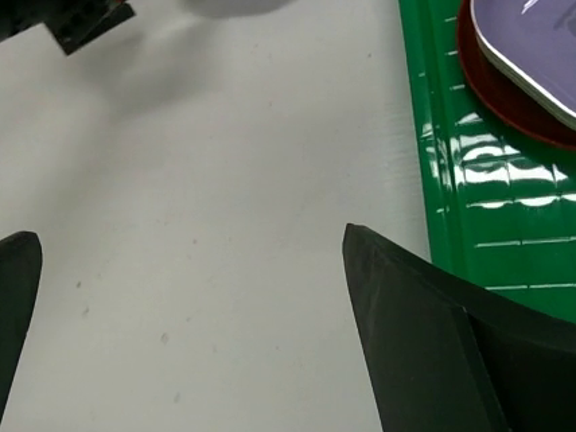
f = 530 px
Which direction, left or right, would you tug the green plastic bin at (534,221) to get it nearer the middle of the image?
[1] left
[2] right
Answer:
[1] left
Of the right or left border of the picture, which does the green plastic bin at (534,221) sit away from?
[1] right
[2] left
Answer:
[2] left
